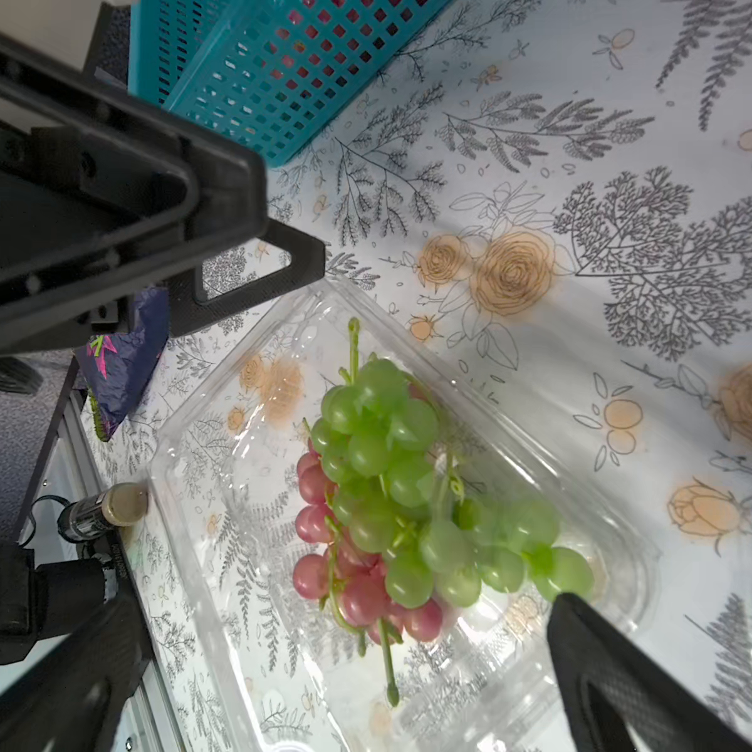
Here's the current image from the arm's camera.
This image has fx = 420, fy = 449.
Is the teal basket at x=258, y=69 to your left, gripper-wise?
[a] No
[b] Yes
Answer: b
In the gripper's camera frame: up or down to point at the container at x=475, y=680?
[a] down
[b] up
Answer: a
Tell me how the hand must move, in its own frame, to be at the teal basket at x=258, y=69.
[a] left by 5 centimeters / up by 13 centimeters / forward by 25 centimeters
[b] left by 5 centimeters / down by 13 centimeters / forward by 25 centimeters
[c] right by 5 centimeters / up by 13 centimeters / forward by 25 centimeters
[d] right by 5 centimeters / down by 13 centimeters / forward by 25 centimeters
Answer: a
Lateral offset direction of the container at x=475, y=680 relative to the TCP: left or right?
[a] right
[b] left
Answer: a
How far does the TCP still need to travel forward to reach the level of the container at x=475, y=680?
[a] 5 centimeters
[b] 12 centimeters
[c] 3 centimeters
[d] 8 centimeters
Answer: a
